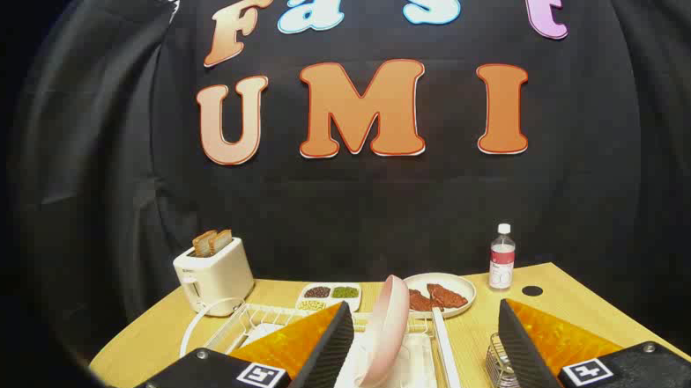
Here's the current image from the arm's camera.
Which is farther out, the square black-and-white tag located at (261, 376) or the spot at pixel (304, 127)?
The spot at pixel (304, 127)
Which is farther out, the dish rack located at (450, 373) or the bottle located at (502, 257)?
The bottle
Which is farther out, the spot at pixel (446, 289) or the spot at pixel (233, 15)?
The spot at pixel (233, 15)
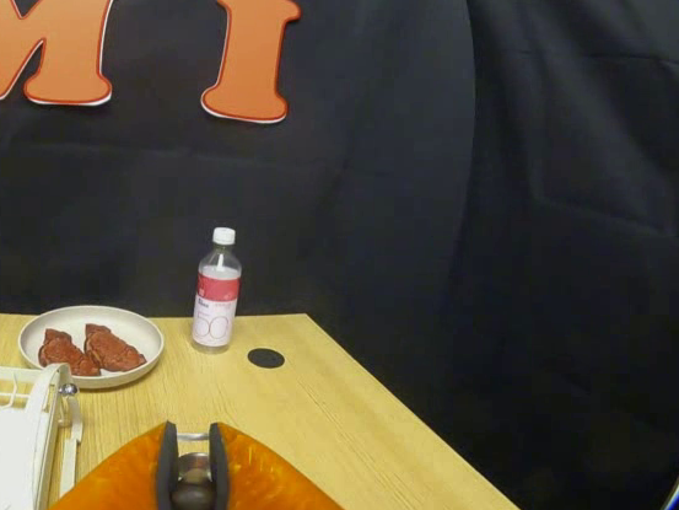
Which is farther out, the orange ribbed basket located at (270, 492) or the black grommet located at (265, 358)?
The black grommet
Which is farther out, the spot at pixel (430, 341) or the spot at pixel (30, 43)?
The spot at pixel (430, 341)
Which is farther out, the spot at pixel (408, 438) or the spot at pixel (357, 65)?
The spot at pixel (357, 65)
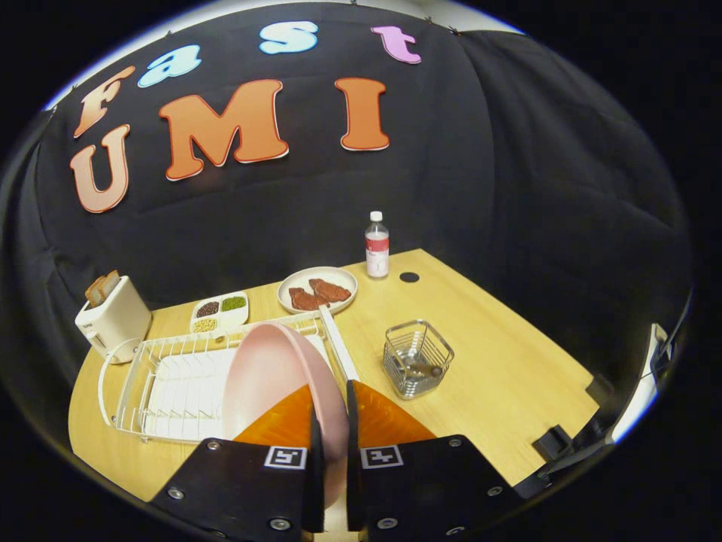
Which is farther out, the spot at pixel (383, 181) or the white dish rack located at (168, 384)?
The spot at pixel (383, 181)
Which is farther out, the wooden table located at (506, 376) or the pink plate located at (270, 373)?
The wooden table
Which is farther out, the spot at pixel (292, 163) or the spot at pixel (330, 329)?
The spot at pixel (292, 163)
